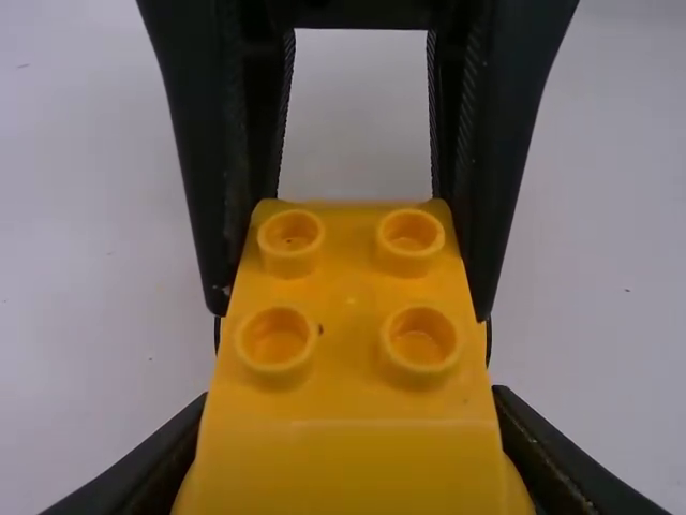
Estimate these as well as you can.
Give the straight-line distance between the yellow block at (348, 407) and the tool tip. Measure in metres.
0.050 metres
